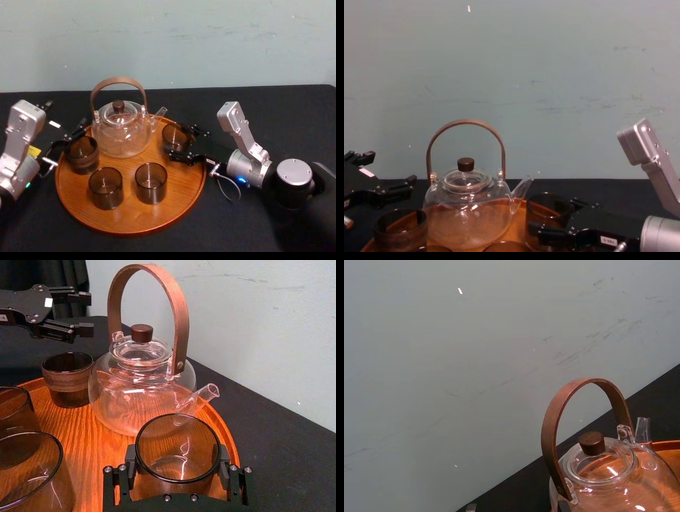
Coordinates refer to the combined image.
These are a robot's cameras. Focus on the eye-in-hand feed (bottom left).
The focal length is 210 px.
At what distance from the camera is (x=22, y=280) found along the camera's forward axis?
781mm

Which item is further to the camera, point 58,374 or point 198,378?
point 198,378

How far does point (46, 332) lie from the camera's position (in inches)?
10.26

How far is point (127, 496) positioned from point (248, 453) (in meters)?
0.168

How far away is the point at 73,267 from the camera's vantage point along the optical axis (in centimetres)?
81.3

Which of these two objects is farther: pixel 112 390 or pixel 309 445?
pixel 309 445

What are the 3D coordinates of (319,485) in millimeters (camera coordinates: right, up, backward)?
(160, -103, -219)

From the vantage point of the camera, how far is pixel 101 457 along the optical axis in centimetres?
22.7

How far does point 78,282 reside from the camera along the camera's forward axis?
838 millimetres

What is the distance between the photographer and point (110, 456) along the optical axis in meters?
0.229

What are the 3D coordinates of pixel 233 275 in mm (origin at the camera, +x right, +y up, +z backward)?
(111, 200, -358)

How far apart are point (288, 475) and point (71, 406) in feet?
0.945

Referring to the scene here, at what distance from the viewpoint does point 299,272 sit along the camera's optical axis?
28.2cm

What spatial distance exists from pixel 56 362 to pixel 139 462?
229 mm

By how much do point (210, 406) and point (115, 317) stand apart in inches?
7.07

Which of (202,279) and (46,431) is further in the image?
(202,279)

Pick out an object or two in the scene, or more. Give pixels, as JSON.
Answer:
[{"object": "smoky brown glass", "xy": [177, 445]}]

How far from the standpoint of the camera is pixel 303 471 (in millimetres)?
234
